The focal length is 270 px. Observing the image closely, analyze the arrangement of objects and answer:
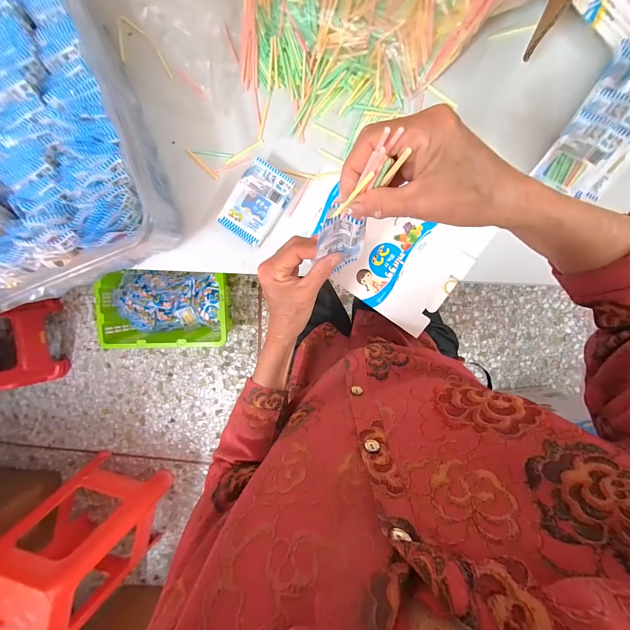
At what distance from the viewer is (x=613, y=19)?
0.336 metres

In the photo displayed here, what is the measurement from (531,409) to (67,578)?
1.224 meters

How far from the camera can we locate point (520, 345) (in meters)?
1.030

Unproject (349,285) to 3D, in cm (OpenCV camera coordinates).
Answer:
(5.1, -4.5, 40.6)

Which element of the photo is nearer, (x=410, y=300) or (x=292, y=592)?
(x=292, y=592)

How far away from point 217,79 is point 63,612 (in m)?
1.354

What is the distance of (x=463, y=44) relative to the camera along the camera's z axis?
350 millimetres

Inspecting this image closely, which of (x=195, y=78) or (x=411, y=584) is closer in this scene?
(x=411, y=584)

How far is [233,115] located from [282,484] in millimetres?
488

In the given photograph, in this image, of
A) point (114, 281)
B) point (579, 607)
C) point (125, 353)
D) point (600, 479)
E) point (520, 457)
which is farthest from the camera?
point (125, 353)

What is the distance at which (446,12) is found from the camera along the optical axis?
32.1 centimetres

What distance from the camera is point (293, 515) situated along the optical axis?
213 mm

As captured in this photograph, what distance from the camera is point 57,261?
361 millimetres

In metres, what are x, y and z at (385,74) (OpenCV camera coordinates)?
(0.096, -0.326, 0.365)

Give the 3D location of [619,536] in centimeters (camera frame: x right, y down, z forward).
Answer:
(16.4, 11.9, 14.5)

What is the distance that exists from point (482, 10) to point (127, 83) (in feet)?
1.588

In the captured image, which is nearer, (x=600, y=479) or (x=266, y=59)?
(x=600, y=479)

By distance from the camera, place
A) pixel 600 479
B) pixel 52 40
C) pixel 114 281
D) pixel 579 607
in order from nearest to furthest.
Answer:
pixel 579 607 < pixel 600 479 < pixel 52 40 < pixel 114 281

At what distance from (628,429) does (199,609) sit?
321 mm

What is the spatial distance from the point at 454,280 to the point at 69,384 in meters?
1.440

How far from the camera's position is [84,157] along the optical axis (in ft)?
1.096

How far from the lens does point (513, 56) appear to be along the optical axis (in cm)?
36.1

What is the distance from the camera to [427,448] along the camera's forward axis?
0.766ft
